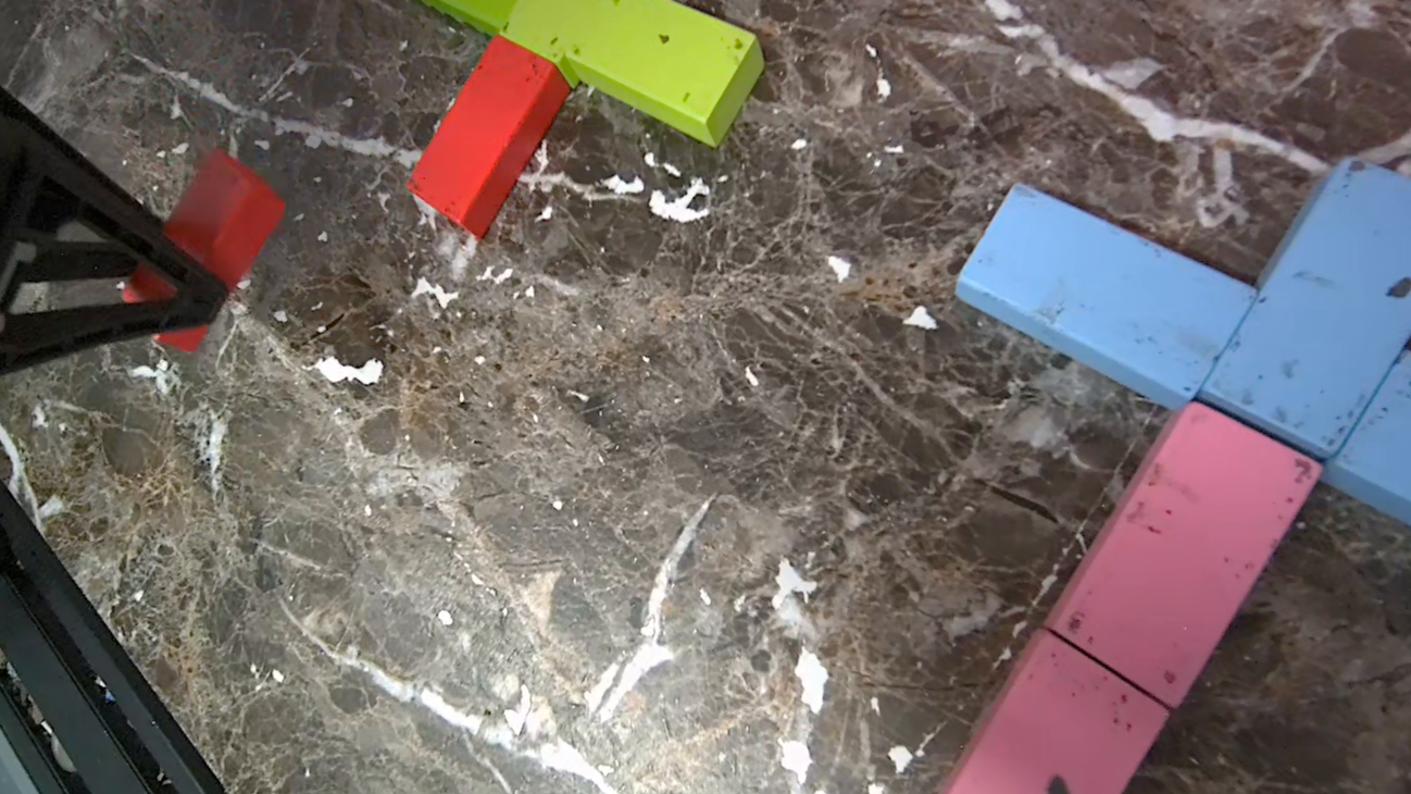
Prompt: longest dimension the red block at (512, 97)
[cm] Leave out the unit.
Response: 6.0

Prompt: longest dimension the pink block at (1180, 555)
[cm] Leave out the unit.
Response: 6.0

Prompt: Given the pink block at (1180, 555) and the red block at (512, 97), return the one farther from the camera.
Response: red block

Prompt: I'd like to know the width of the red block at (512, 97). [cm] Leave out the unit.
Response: 3.3

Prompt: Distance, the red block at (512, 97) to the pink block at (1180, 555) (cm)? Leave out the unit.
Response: 23.2

